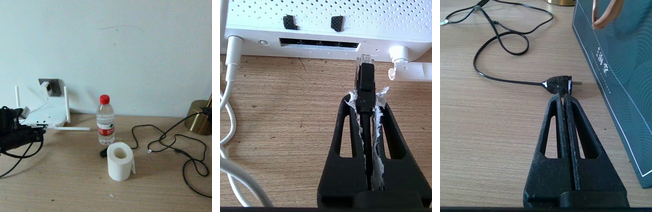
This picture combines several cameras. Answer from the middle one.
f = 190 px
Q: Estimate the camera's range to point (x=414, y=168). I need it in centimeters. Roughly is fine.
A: 7
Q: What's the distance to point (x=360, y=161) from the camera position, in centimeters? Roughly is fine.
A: 8
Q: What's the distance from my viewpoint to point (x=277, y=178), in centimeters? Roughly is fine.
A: 13
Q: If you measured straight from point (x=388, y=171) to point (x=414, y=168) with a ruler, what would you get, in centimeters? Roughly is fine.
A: 1
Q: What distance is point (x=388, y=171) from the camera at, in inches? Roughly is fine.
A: 3
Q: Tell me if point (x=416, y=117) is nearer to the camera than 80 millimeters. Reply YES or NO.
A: NO
